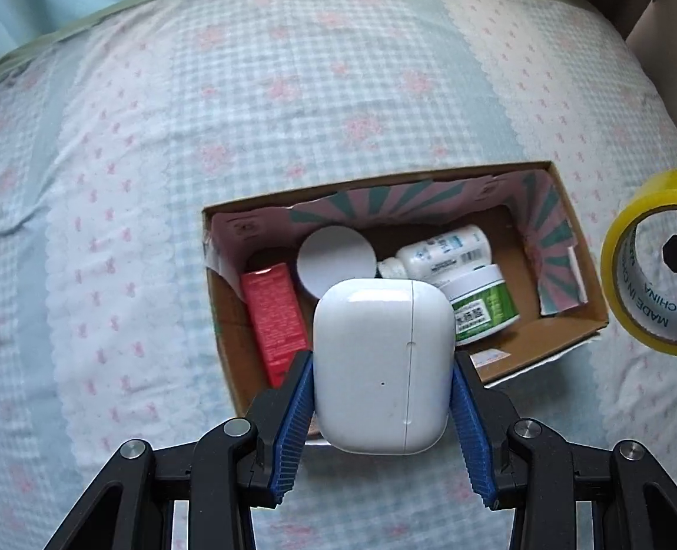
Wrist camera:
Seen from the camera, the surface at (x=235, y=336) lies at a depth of 257 mm.
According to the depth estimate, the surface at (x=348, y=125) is 381 mm from the camera.
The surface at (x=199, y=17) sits 408 mm from the camera.
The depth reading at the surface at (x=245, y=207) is 261 mm.
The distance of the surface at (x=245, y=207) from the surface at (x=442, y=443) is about 274 mm.
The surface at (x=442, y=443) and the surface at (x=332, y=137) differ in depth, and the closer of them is the surface at (x=442, y=443).
